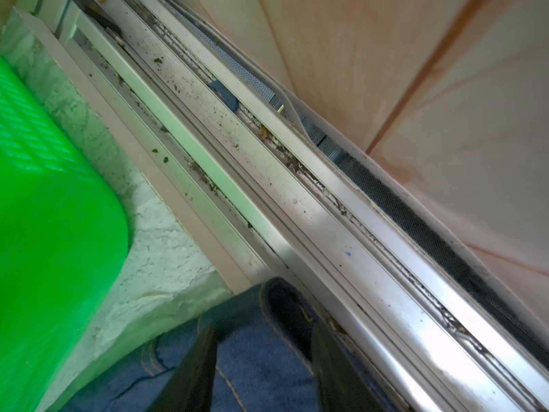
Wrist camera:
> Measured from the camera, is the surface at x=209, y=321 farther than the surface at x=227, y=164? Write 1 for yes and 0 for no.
0
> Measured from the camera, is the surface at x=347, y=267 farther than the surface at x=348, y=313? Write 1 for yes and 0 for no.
1
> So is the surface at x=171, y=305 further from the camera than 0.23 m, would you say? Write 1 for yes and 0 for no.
0
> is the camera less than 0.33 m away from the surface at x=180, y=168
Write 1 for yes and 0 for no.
1
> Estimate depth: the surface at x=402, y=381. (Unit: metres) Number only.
0.115
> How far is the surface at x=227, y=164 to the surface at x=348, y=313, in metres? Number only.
0.099
